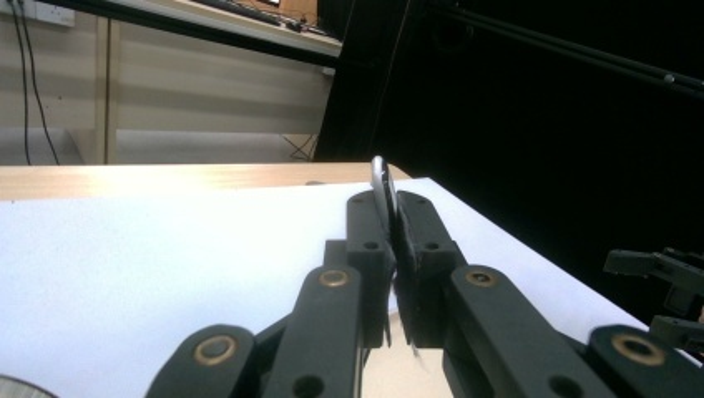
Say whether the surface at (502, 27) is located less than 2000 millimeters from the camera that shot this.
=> Yes
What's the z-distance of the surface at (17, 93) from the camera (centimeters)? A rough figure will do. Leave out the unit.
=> 104
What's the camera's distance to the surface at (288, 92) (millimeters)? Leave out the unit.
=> 1643
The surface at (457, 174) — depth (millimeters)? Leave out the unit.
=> 1378
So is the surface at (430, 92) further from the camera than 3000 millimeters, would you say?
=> No
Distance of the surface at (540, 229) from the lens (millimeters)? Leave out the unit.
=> 1183
